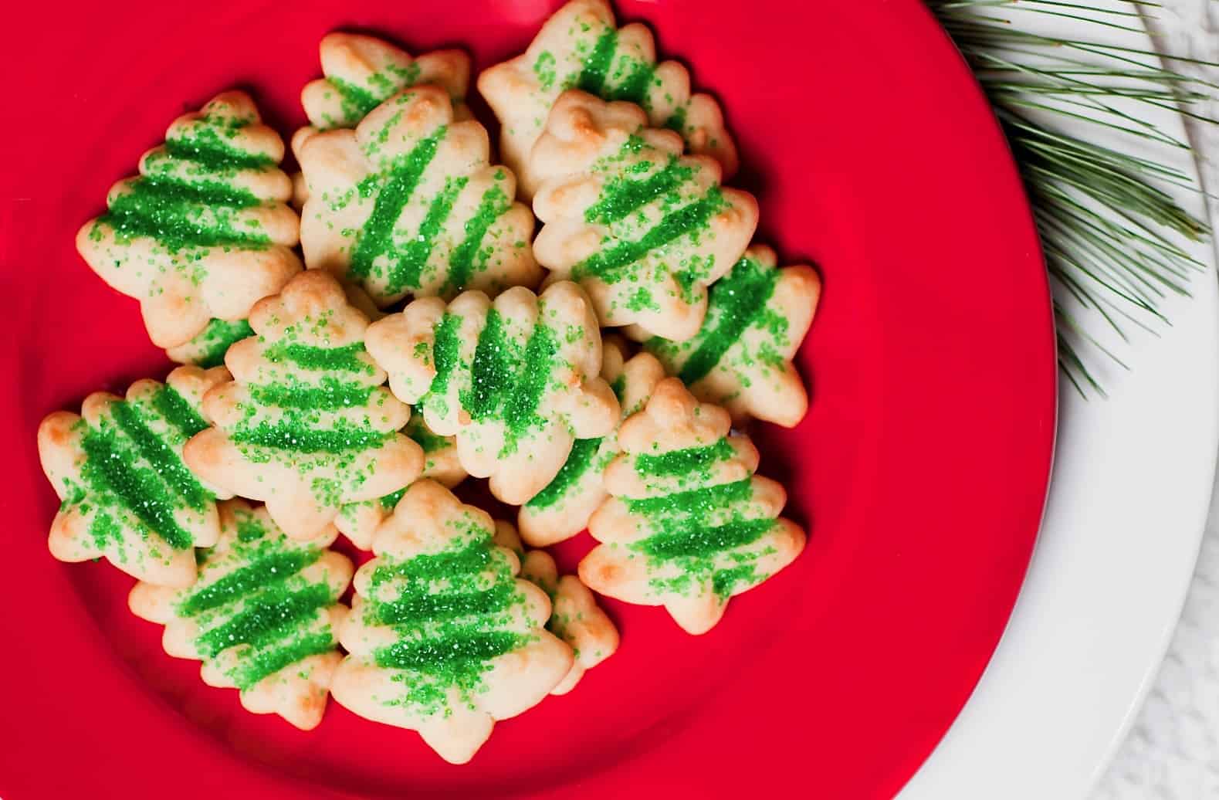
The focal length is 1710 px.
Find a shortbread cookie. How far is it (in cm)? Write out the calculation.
Location: (446, 627)
Edge pixels: (422, 481), (465, 761)
Apparent size = sqrt((465 - 422)^2 + (761 - 481)^2) = 283 px
Physical size ≈ 5.2 cm
Depth = focal length * physical size / apparent size = 1710 * 5.2 / 283 = 31.4 cm
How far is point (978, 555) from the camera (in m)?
0.31
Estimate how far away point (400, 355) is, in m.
0.29
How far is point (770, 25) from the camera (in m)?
0.30
